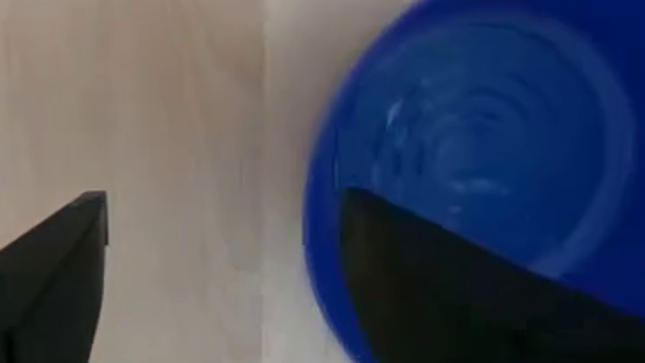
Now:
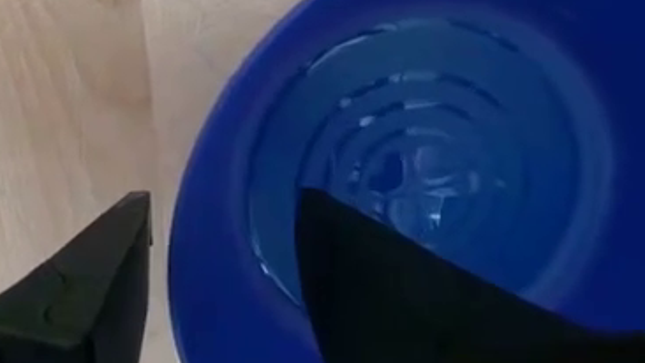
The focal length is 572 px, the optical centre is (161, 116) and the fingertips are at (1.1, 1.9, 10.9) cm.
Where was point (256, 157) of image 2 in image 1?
[339, 136]
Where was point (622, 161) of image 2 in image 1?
[641, 148]
